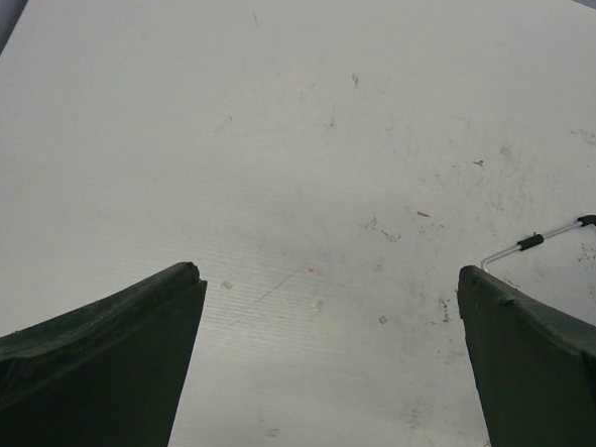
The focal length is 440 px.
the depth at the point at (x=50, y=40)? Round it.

0.40 m

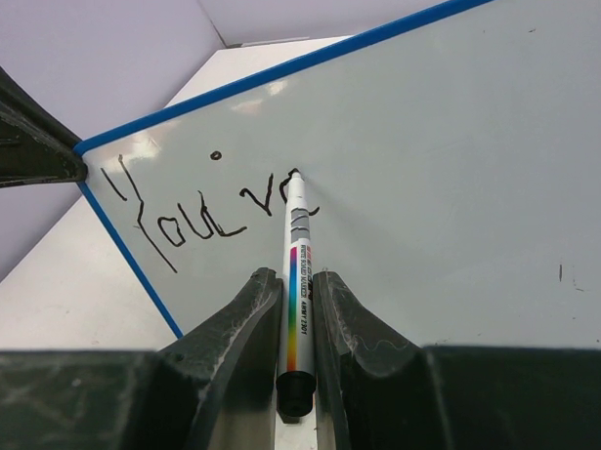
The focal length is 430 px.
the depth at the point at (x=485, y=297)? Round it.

0.24 m

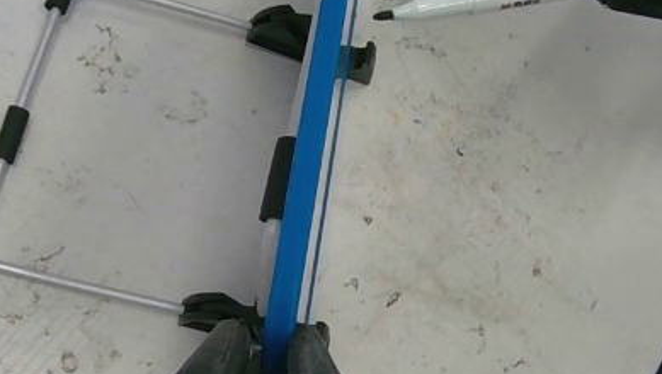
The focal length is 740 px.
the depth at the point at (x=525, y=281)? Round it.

0.42 m

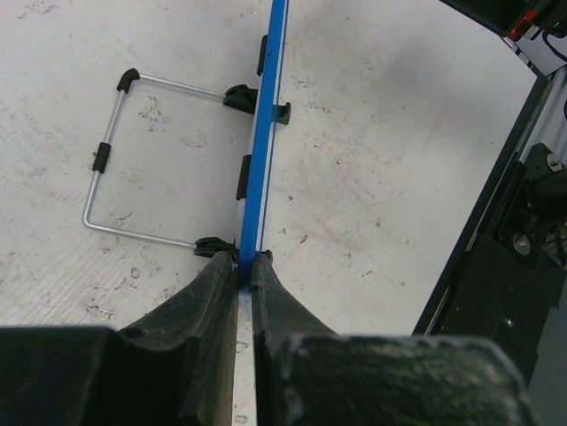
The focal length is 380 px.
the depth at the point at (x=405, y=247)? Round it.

0.44 m

